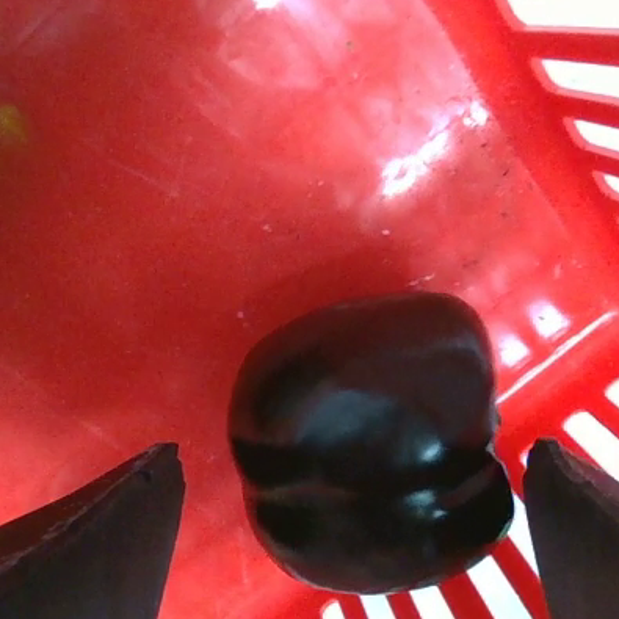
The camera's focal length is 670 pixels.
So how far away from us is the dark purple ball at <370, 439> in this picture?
12.6 cm
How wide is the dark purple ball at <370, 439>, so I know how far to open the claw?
5.3 cm
